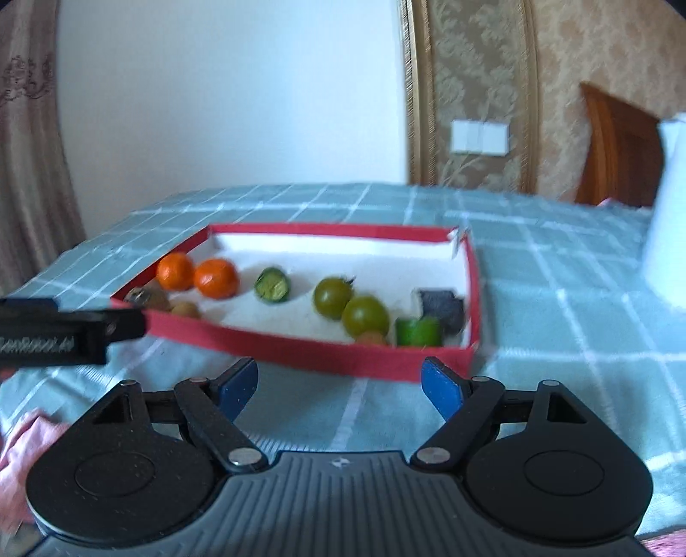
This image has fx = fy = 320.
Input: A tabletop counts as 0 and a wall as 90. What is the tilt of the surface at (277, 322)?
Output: about 1 deg
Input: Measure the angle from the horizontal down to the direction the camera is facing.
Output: about 30 deg
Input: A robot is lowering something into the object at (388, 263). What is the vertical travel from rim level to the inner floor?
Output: about 3 centimetres
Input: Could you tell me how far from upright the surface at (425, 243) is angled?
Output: about 20 deg
